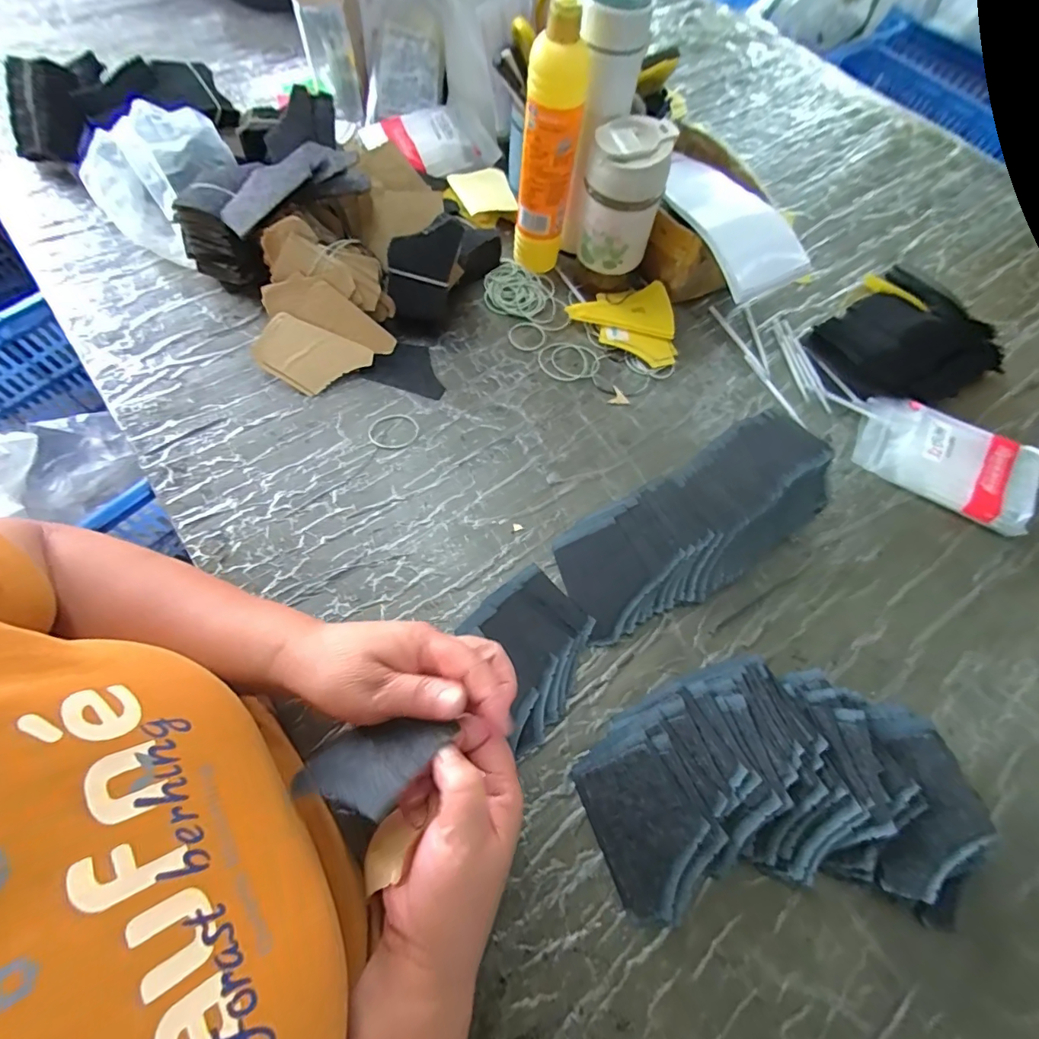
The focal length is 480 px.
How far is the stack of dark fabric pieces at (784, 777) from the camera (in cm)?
34.7
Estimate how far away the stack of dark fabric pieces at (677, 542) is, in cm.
44.5
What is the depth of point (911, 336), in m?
0.532
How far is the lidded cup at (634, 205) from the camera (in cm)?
51.2
